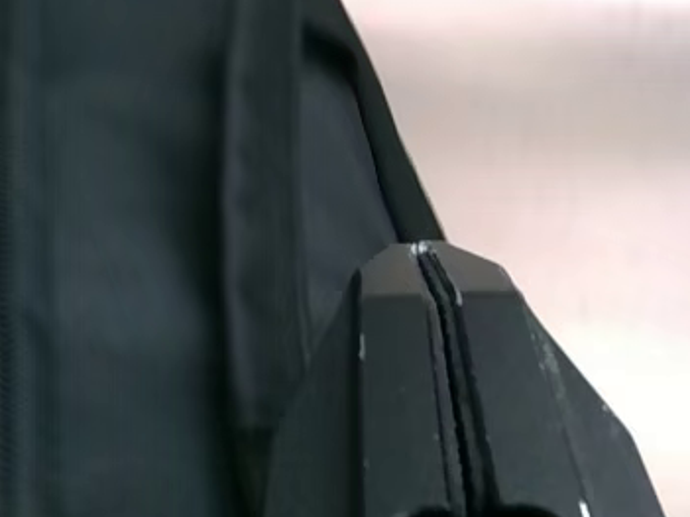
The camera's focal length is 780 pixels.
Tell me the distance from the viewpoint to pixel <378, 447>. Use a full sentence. The depth of pixel <378, 447> is 6.2 cm.
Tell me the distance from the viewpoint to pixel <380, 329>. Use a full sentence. The depth of pixel <380, 329> is 7.1 cm.
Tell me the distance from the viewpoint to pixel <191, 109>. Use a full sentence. The depth of pixel <191, 109> is 19.2 cm.
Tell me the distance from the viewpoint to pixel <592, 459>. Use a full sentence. The depth of pixel <592, 459> is 6.3 cm.
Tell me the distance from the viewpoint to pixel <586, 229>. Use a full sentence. The depth of pixel <586, 229> is 20.1 cm.
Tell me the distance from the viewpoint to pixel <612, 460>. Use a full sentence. The depth of pixel <612, 460> is 6.3 cm.
